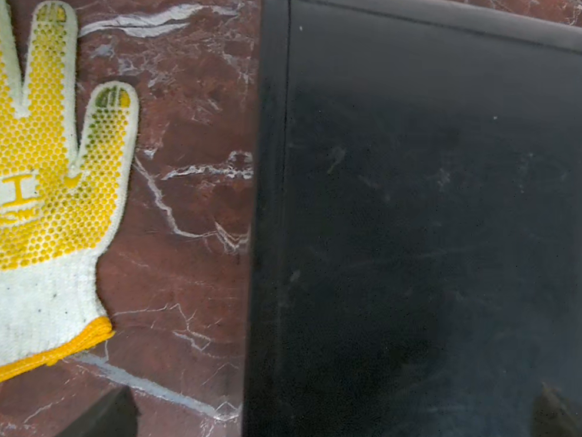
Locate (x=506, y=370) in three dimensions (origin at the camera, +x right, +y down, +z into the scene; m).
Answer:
(0.065, 0.042, 0.116)

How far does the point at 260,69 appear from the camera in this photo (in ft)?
0.37

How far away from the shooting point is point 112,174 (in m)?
0.27

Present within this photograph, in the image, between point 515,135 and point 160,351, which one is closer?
point 515,135

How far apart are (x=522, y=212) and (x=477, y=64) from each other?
0.160ft

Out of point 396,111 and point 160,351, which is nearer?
point 396,111

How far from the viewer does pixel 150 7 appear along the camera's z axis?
29.5cm

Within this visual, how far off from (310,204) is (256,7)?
0.829ft

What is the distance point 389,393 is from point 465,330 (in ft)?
0.09

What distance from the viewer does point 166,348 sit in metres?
0.28

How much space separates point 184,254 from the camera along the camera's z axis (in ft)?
0.94

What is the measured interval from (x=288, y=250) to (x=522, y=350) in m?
0.08

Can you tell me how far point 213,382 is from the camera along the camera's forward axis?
11.08 inches

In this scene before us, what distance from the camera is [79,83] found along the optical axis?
0.931 feet

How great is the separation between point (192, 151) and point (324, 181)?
0.655 feet

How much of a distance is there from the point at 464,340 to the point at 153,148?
24.0 cm

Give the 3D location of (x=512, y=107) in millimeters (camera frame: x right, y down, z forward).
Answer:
(75, -35, 125)

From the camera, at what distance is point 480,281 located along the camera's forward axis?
11.7cm

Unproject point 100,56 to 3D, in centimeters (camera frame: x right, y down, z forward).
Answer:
(-13.3, -10.8, 28.7)

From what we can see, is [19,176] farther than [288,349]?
Yes

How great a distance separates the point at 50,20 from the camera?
274 mm
